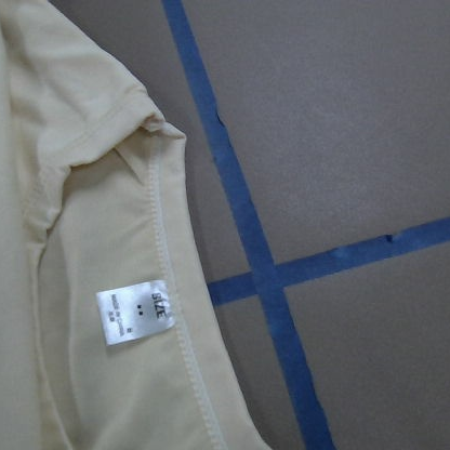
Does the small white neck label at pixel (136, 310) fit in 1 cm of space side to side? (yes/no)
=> No.
